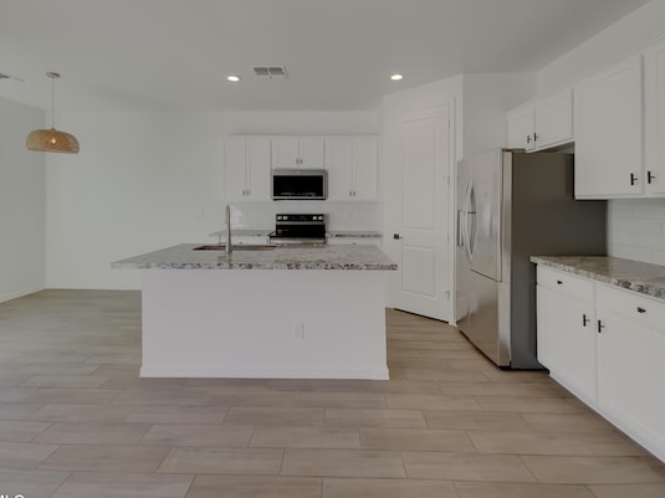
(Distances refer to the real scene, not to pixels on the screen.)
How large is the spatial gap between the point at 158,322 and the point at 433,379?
6.82 ft

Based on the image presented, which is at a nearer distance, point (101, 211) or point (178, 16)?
point (178, 16)

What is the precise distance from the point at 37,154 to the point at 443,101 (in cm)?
557

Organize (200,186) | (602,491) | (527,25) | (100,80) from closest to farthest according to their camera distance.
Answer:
(602,491), (527,25), (100,80), (200,186)

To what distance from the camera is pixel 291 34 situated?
2772 mm

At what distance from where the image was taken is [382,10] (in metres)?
2.43

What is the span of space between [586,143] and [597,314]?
1223 millimetres

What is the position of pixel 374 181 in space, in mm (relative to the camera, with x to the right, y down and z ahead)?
(573, -933, 4915)

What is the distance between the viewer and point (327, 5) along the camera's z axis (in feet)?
7.75

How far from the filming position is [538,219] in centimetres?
276

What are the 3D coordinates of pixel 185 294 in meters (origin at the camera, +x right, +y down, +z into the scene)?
(-1.09, 0.34, 2.65)

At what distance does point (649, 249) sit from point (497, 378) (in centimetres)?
135

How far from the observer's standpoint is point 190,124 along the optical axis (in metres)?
5.16

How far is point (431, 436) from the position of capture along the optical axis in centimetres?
206

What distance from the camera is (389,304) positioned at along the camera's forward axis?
456 centimetres

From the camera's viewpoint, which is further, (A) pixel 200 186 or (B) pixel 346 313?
(A) pixel 200 186

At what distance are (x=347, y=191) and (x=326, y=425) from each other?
10.9 feet

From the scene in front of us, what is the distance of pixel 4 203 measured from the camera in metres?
4.55

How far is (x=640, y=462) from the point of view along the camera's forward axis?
190 centimetres

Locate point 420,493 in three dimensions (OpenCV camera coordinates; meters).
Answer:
(0.39, 1.08, 1.66)

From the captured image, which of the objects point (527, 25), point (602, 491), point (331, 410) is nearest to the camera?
point (602, 491)

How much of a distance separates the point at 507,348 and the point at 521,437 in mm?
899

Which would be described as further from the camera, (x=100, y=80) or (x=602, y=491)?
(x=100, y=80)
